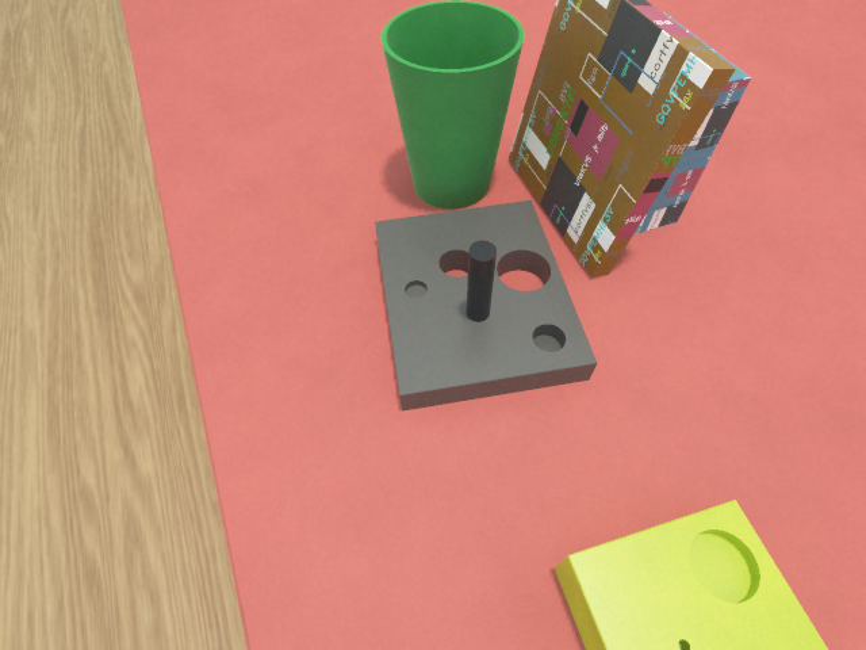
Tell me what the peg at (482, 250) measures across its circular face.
around 1.4 cm
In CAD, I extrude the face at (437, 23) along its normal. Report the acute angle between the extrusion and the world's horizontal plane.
around 7°
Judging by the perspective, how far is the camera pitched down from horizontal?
around 56°
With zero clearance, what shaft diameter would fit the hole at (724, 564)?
around 2.7 cm
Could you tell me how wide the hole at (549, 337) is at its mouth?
around 1.9 cm
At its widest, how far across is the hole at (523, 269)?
around 3.3 cm
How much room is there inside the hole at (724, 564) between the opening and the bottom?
around 0.8 cm
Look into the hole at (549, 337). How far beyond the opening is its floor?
around 1.2 cm
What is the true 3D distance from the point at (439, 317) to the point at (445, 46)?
around 18.7 cm
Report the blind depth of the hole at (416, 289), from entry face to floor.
around 0.5 cm
